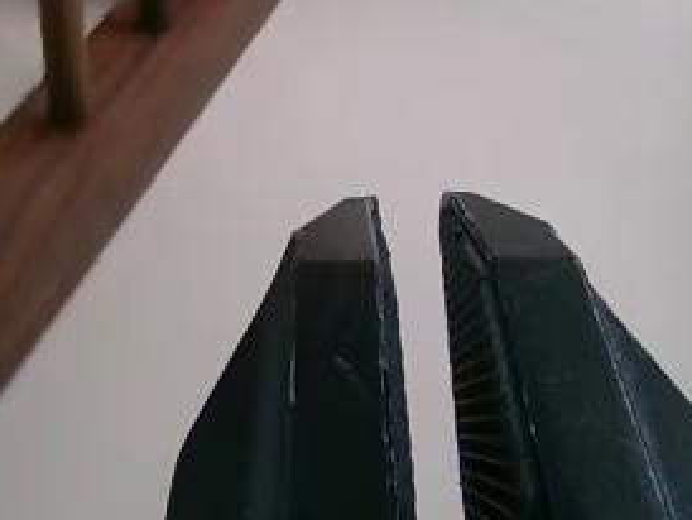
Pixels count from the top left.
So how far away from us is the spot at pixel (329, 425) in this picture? 6.8 centimeters.
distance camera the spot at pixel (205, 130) 22.3 centimeters.
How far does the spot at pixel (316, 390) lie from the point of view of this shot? 7.1 centimeters.
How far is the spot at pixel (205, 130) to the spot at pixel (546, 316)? 15.7 centimeters.
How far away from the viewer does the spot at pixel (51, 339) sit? 17.6 centimeters.
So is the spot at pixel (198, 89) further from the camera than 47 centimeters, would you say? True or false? False.
